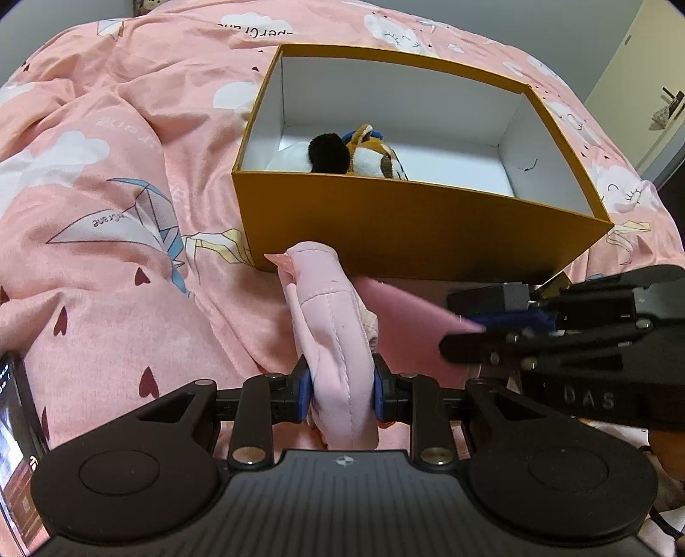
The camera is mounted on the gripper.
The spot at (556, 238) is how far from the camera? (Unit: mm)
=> 210 millimeters
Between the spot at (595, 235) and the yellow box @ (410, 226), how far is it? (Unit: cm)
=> 15.9 centimeters
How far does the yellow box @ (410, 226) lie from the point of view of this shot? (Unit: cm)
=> 20.7 centimeters
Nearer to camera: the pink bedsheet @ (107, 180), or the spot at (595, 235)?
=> The pink bedsheet @ (107, 180)
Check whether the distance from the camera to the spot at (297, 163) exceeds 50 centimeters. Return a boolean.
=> False
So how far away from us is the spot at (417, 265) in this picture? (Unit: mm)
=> 252 millimeters
